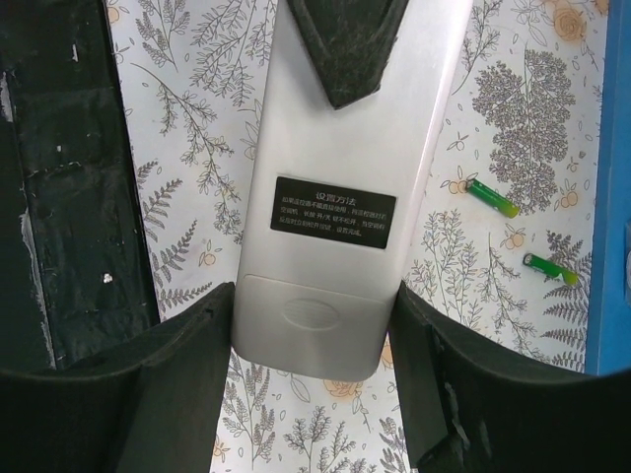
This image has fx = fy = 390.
With the gripper opened to 0.03m, will the black label fit between the fingers?
yes

What's the range from the camera to the green battery near (476, 187)? Roughly is fine.
approximately 0.29m

